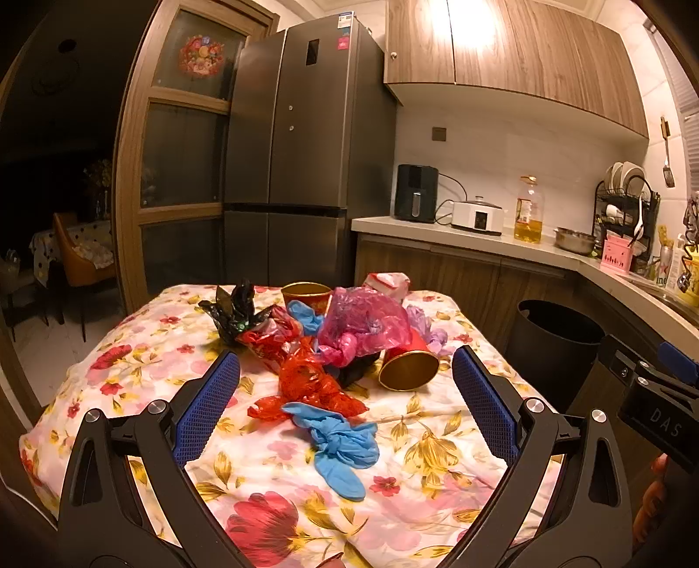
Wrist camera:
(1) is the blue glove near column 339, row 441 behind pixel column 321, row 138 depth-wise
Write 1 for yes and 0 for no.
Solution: 0
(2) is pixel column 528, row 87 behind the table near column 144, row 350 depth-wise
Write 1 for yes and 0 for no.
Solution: 1
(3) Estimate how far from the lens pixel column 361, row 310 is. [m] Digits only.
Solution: 0.32
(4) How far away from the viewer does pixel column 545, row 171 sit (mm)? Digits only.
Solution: 1125
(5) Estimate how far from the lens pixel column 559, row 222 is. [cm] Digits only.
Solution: 116
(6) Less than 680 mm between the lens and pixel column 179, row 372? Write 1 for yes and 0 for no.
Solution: 1
